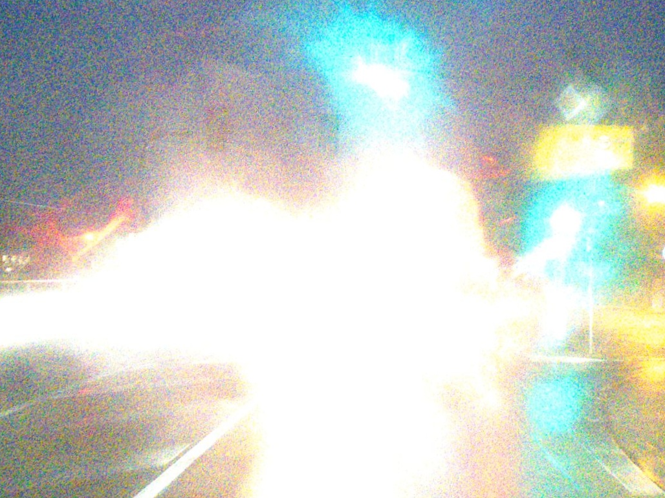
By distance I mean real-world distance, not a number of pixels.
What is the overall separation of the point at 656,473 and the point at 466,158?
1530cm

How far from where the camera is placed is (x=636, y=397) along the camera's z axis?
1262 centimetres

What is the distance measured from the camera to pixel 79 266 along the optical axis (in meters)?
46.6

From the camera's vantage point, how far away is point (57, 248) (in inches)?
1829

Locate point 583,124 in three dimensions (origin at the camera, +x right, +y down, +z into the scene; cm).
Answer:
(548, -260, 2251)

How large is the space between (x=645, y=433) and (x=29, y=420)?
19.9ft

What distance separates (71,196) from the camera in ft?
153

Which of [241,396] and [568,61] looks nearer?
[241,396]

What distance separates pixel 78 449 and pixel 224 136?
26.0 m

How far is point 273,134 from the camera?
34.3 metres

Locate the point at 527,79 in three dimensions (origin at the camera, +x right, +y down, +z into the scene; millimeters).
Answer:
(4260, -3535, 22577)

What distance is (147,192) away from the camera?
34.7m

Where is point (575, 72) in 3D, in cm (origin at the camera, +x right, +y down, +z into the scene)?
(531, -371, 2251)

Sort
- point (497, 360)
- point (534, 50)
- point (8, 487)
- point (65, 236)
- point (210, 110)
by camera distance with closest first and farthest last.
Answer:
point (8, 487) < point (497, 360) < point (534, 50) < point (210, 110) < point (65, 236)

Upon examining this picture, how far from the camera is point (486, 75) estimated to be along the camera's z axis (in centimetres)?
2282

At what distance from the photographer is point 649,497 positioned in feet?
23.4

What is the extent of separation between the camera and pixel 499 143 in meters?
22.8

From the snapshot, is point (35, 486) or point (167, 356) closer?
point (35, 486)

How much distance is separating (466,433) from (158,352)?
9.66 m

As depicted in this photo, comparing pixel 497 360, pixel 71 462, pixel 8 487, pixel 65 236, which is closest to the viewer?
pixel 8 487

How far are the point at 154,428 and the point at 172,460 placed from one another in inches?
69.8

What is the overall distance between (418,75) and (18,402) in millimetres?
13364

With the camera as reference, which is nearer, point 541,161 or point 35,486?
point 35,486
